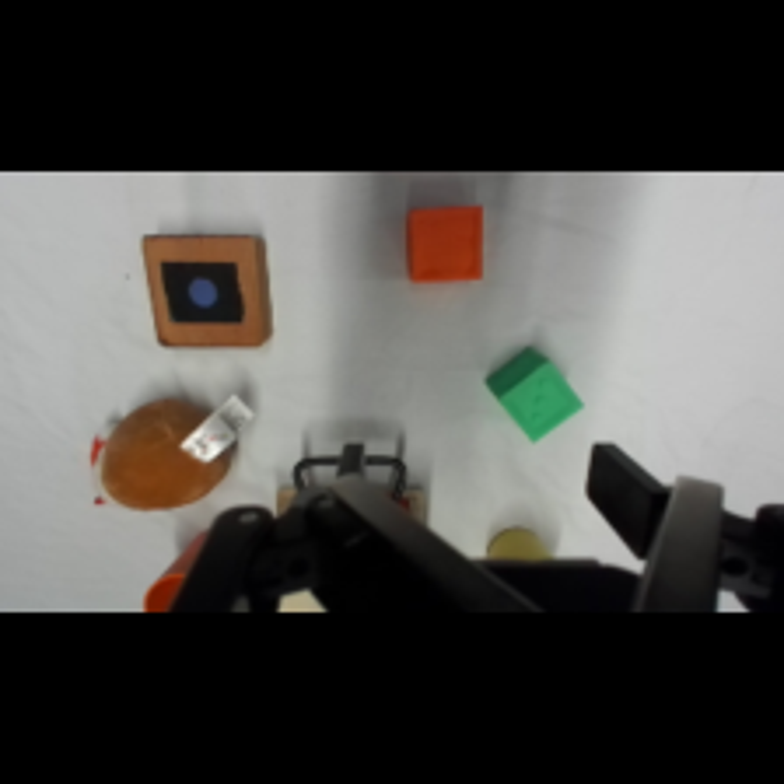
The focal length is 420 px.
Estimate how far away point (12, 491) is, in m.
0.439
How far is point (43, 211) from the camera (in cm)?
36.5
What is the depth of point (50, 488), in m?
0.439
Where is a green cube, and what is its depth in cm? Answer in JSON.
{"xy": [530, 386], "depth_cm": 37.2}
